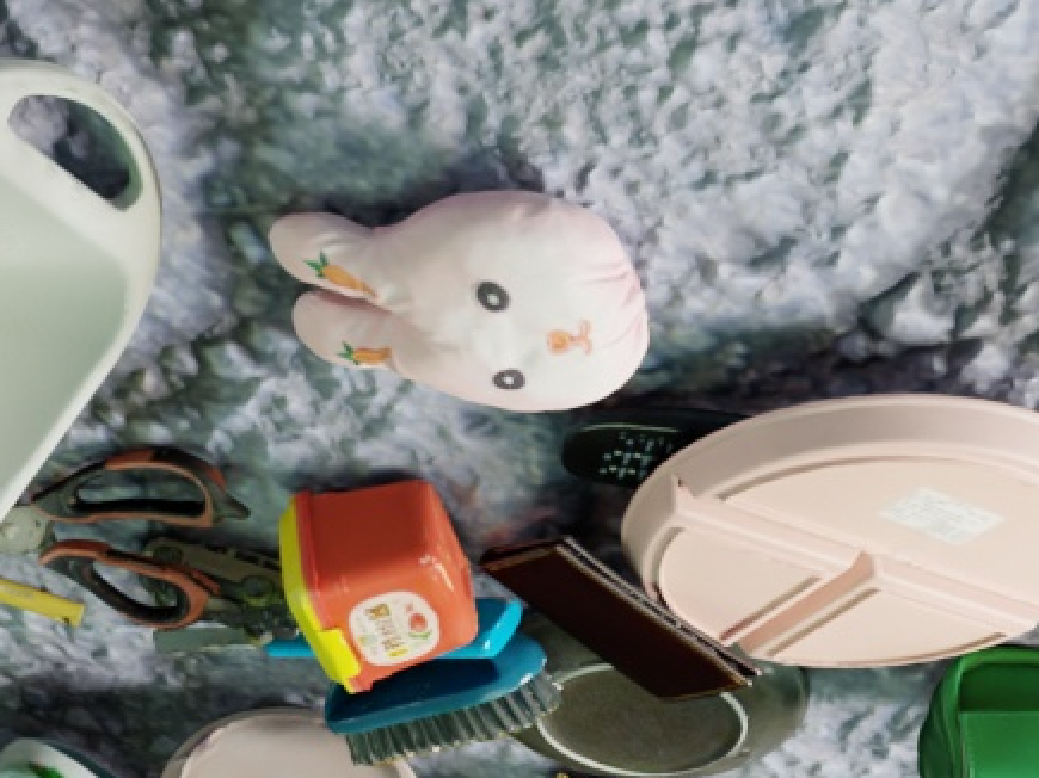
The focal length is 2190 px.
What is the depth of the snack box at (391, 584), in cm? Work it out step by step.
Edge pixels: (302, 491), (385, 678)
Real span parallel to the image plane ≈ 10.0 cm
Apparent span = √((385 − 302)² + (678 − 491)²) = 205 px
Distance = focal length × real span / apparent span = 2190 × 10.0 / 205 = 106.8 cm
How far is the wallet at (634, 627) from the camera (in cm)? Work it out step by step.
Edge pixels: (507, 545), (720, 691)
Real span parallel to the image plane ≈ 12.6 cm
Apparent span = √((720 − 507)² + (691 − 545)²) = 258 px
Distance = focal length × real span / apparent span = 2190 × 12.6 / 258 = 107.0 cm
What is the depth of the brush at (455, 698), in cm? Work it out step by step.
Edge pixels: (328, 728), (546, 659)
Real span parallel to the image plane ≈ 12.1 cm
Apparent span = √((546 − 328)² + (728 − 659)²) = 229 px
Distance = focal length × real span / apparent span = 2190 × 12.1 / 229 = 115.7 cm
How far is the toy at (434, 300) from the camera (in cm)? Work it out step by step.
Edge pixels: (293, 329), (644, 291)
Real span parallel to the image plane ≈ 14.9 cm
Apparent span = √((644 − 293)² + (329 − 291)²) = 353 px
Distance = focal length × real span / apparent span = 2190 × 14.9 / 353 = 92.4 cm
